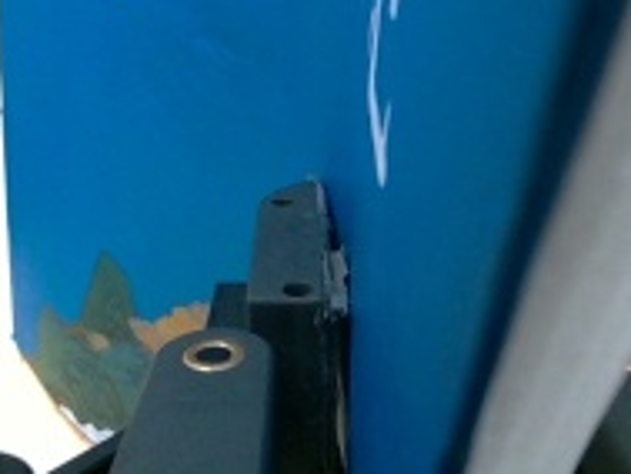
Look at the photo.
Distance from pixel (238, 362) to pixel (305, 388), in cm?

1.3 centimeters.

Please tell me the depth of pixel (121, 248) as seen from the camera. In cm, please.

16.5 centimeters.

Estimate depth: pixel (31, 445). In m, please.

0.183 meters.

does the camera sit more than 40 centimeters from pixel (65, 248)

No.

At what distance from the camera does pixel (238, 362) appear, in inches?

2.9 inches.

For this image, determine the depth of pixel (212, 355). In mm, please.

77 millimeters.

